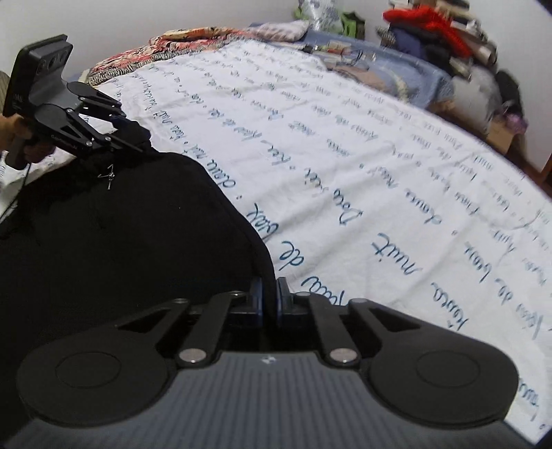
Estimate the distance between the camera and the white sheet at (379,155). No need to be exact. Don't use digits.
Two hundred seventy-six millimetres.

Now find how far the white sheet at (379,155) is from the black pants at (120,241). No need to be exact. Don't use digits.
Two hundred seventy-eight millimetres.

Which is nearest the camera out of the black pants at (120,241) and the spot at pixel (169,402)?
The spot at pixel (169,402).

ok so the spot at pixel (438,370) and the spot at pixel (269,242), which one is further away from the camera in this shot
The spot at pixel (269,242).

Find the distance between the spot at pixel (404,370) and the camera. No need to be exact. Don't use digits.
Forty-seven millimetres.

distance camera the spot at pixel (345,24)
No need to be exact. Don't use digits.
One thousand nine hundred eighty-two millimetres.

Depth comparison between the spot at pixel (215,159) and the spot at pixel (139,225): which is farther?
The spot at pixel (215,159).

